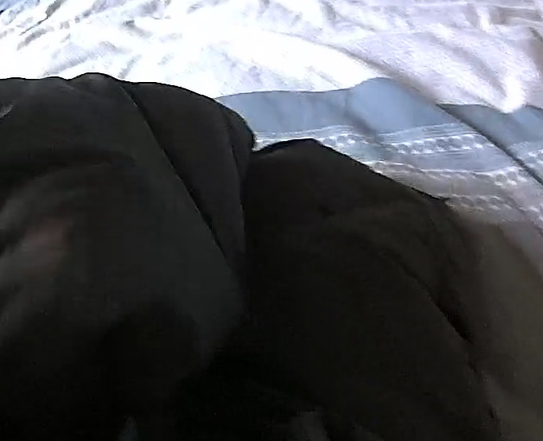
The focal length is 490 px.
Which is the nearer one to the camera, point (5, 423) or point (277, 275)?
point (5, 423)

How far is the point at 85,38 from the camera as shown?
48.0 centimetres

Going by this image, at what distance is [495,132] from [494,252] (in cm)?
9.2

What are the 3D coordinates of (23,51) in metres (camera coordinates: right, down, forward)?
(-0.283, -0.212, 0.508)

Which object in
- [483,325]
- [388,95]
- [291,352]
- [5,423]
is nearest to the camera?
[5,423]

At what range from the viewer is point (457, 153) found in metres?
0.269

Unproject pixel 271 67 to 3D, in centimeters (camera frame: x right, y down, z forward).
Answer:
(0.2, -11.7, 36.4)

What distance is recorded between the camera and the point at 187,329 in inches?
4.35

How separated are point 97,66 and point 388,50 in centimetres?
26.6

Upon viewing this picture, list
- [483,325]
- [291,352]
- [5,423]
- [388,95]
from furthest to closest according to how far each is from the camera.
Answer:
1. [388,95]
2. [483,325]
3. [291,352]
4. [5,423]

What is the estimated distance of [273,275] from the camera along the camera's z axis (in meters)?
0.153

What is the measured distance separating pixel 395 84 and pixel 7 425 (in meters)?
0.294

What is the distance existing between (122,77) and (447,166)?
28.7cm

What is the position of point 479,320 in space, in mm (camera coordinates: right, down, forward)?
(94, 41, 204)

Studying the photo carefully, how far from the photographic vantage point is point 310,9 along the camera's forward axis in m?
0.411

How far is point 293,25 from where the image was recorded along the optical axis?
398 millimetres

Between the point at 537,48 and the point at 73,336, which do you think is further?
the point at 537,48

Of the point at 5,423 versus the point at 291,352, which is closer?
the point at 5,423

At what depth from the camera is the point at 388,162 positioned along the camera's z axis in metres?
0.276

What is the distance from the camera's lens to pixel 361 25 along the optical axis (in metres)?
0.378

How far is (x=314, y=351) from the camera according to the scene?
136 mm

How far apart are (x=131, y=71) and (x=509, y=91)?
0.307m
